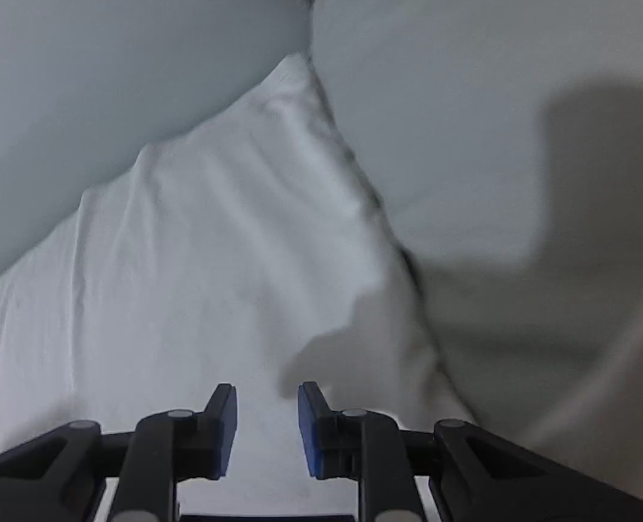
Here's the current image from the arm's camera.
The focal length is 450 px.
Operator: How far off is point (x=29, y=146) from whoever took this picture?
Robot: 357 mm
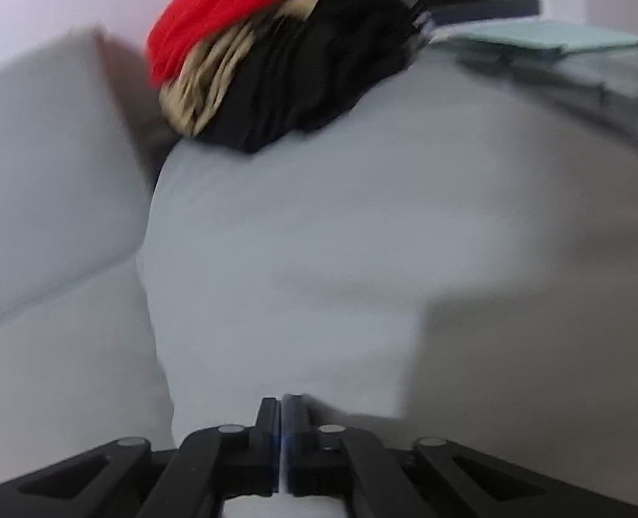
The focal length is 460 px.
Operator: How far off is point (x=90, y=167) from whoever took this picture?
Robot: 391 mm
